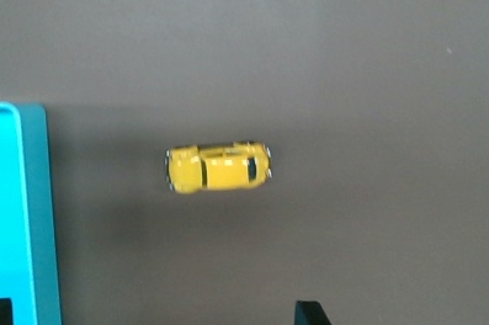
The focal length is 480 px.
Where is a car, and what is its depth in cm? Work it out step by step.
Pixel: (233, 165)
Opposite edges: (165, 171), (269, 162)
Span in pixels = √((269 − 165)² + (171 − 162)²) = 104 px
Real span ≈ 11.0 cm
Depth = focal length × real span ÷ span in pixels = 480 × 11.0 ÷ 104 = 50.8 cm
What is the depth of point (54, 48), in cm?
50.8
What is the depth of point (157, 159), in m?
0.527
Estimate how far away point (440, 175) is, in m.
0.525
